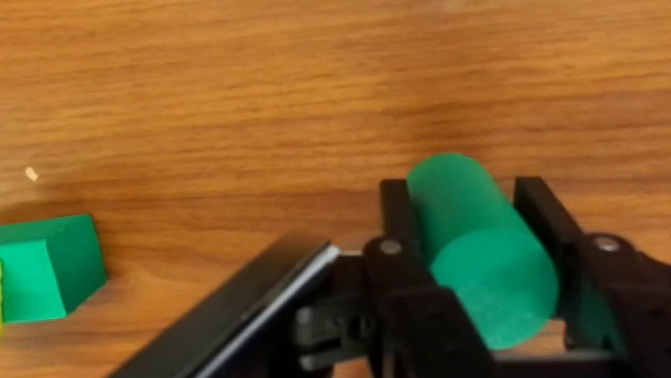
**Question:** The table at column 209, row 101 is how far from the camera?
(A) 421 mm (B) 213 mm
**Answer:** (B) 213 mm

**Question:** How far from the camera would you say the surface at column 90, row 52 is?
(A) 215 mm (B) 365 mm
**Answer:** (A) 215 mm

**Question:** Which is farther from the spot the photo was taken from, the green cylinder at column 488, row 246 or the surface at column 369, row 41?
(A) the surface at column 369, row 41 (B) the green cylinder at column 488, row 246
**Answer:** (A) the surface at column 369, row 41

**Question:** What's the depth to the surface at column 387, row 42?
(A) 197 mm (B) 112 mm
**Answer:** (A) 197 mm

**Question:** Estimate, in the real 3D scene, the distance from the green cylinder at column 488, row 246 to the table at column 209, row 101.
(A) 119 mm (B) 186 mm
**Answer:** (A) 119 mm

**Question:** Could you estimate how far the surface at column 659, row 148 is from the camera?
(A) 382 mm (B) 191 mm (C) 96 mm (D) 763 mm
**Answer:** (B) 191 mm

